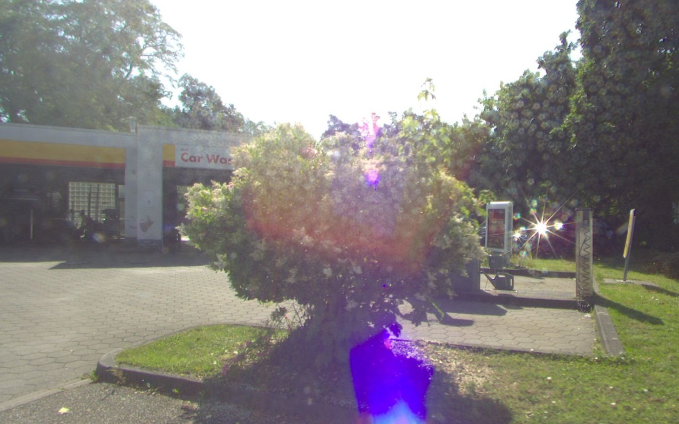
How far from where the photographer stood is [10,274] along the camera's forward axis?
11152 millimetres

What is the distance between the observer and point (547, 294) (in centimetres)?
768

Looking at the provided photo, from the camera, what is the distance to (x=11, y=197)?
2028cm

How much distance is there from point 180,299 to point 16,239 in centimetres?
1670

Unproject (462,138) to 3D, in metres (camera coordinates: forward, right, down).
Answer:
(25.28, 6.93, -3.97)

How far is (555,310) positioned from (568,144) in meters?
10.5

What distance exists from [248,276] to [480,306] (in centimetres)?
475

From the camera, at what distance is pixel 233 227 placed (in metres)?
4.24

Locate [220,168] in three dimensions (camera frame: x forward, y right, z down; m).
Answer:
(18.87, -4.72, -1.67)

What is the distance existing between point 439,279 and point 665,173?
480 inches

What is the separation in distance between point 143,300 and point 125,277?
2.89m

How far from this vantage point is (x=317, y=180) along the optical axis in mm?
4024

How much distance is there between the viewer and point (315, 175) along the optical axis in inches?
171

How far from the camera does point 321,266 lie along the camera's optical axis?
3.48 meters

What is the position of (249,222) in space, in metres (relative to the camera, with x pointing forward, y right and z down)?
(3.80, -0.72, 0.08)

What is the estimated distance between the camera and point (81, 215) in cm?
2661

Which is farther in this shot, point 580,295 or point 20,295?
point 20,295

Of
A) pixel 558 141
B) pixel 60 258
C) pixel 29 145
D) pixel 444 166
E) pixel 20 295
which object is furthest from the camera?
pixel 29 145

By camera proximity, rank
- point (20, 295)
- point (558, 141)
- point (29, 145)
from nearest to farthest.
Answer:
point (20, 295) → point (558, 141) → point (29, 145)

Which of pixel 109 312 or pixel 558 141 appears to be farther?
pixel 558 141

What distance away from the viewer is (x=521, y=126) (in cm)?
1899

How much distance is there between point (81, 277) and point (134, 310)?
14.0 feet
